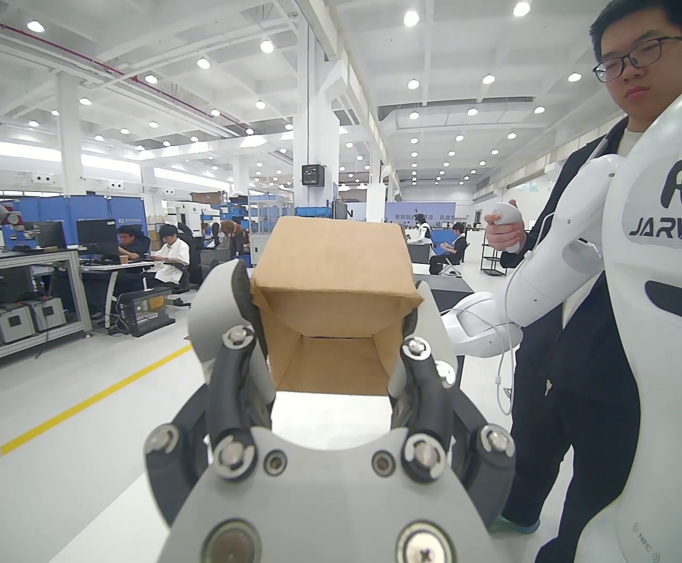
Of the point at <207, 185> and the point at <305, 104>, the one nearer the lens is the point at <305, 104>.
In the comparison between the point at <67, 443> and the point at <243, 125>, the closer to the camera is the point at <67, 443>.
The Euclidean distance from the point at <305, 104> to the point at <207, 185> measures 3.60 m.
